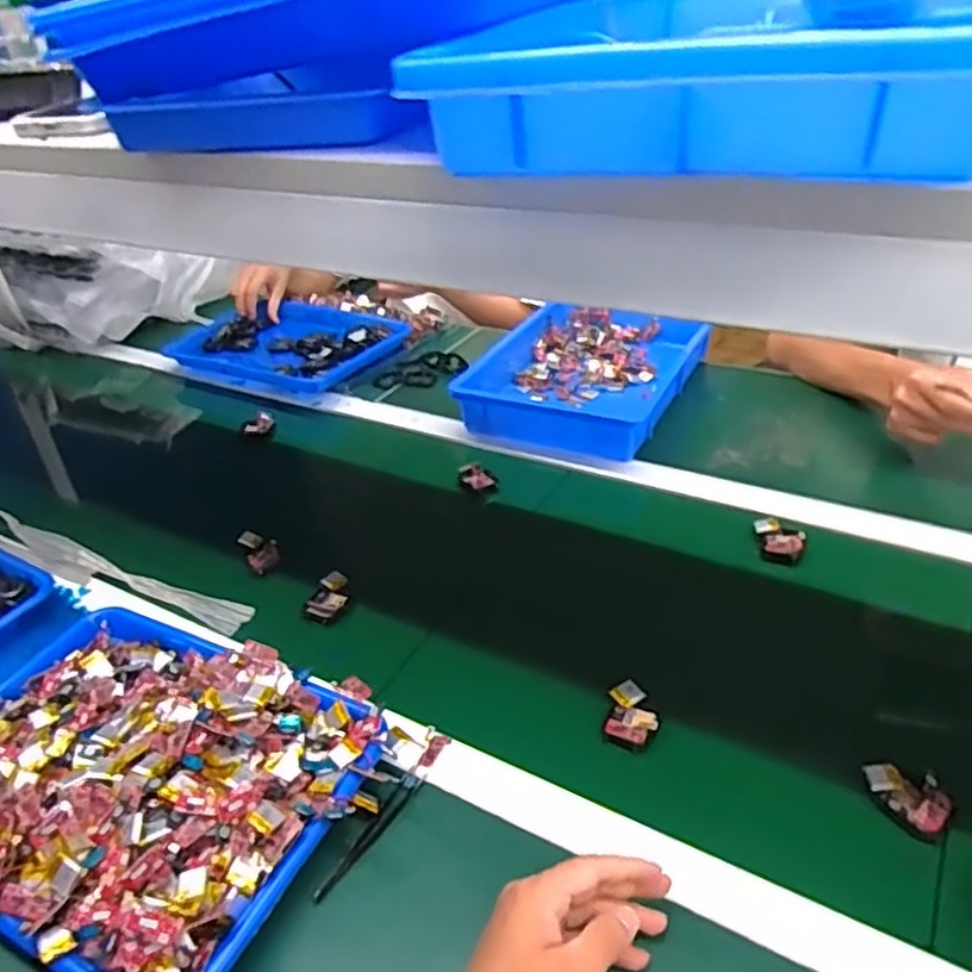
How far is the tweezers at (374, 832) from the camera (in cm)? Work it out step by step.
Opposite edges: (414, 775), (319, 903)
Physical size across the view ≈ 11.3 cm
Size in pixels = √((414 − 319)² + (903 − 775)²) = 159 px
Focal length ≈ 770 px
Depth = focal length × physical size / size in pixels = 770 × 11.3 / 159 = 54.7 cm
